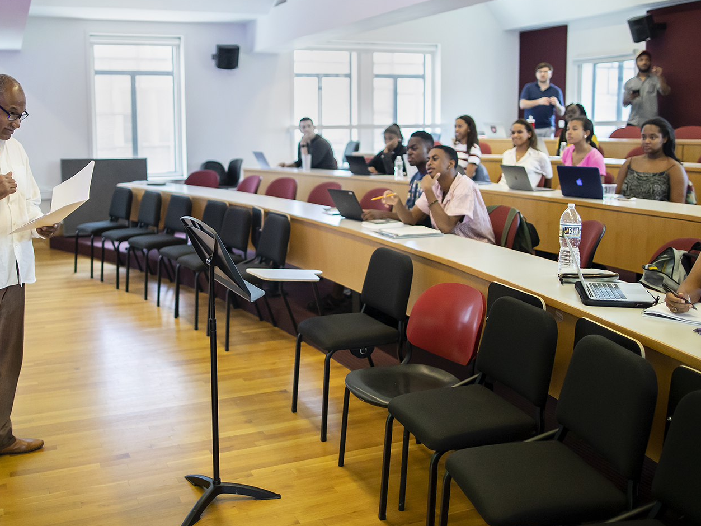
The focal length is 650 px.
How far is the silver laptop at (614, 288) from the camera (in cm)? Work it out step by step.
Endpoints: (573, 283), (654, 304)
True size ≈ 30.3 cm
Size in the image = sqrt((654 - 573)^2 + (304 - 283)^2) = 84 px
Distance = focal length * true size / size in the image = 650 * 30.3 / 84 = 234.5 cm
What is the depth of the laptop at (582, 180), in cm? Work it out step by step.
Endpoints: (559, 181), (602, 183)
True size ≈ 30.9 cm
Size in the image = sqrt((602 - 559)^2 + (183 - 181)^2) = 43 px
Distance = focal length * true size / size in the image = 650 * 30.9 / 43 = 467.1 cm
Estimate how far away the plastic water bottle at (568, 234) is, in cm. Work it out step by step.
Endpoints: (571, 203), (568, 273)
True size ≈ 31.0 cm
Size in the image = sqrt((571 - 568)^2 + (273 - 203)^2) = 70 px
Distance = focal length * true size / size in the image = 650 * 31.0 / 70 = 287.9 cm
